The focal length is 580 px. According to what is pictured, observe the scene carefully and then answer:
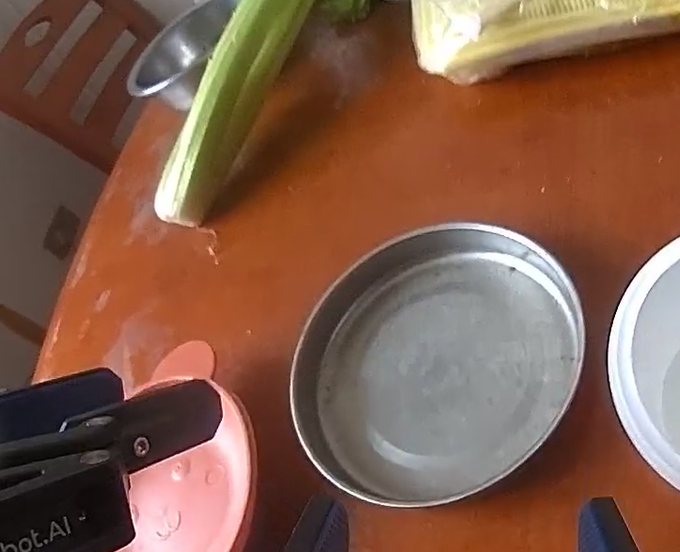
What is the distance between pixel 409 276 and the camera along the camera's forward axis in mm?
296

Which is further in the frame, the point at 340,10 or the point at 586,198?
the point at 340,10

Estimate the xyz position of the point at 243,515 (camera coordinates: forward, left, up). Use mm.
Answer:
(238, 46, -102)

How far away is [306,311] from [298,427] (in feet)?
0.274

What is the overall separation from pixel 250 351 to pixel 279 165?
0.150 meters

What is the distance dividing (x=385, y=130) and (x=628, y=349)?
9.90 inches

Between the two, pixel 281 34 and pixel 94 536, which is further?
pixel 281 34

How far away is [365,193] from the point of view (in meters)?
0.355

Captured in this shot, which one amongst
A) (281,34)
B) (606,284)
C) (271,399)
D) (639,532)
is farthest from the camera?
(281,34)

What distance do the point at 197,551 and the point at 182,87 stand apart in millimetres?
373

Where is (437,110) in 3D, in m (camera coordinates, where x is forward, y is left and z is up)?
(0.367, -0.060, 0.109)

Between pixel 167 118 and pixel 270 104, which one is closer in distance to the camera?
pixel 270 104

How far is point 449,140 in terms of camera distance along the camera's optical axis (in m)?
0.345

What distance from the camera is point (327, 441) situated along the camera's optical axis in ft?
0.866

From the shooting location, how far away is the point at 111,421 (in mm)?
135

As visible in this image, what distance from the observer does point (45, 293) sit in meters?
1.190

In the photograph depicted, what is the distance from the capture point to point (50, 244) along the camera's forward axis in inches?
48.19

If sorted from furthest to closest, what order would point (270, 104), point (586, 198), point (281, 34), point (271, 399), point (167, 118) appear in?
point (167, 118) > point (270, 104) > point (281, 34) > point (271, 399) > point (586, 198)

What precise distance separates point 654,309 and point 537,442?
0.245 ft

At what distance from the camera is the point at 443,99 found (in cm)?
37.2

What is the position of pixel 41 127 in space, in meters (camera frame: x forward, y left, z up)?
(0.961, 0.565, 0.287)

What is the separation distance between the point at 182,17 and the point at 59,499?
57.2 cm

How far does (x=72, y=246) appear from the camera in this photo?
128.1 centimetres
